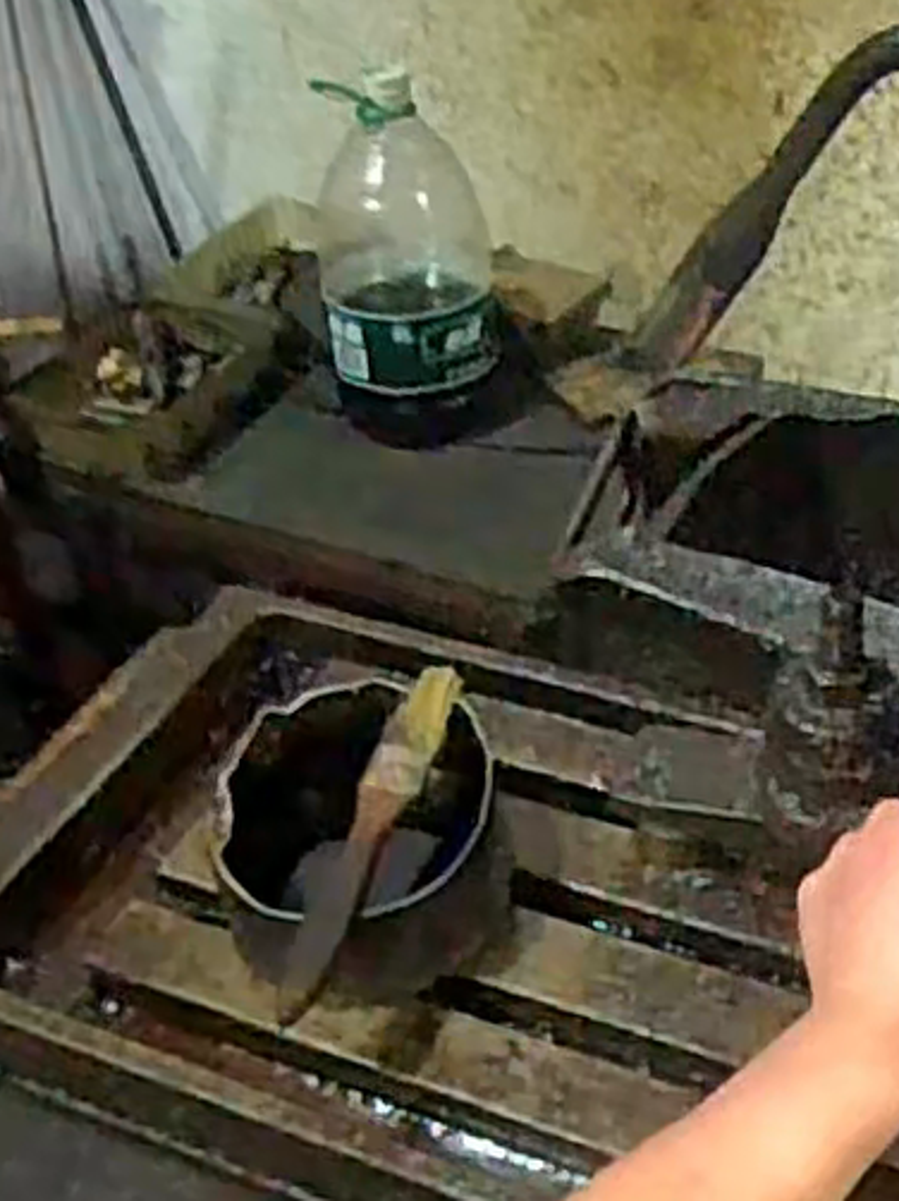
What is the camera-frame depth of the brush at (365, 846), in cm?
51.1
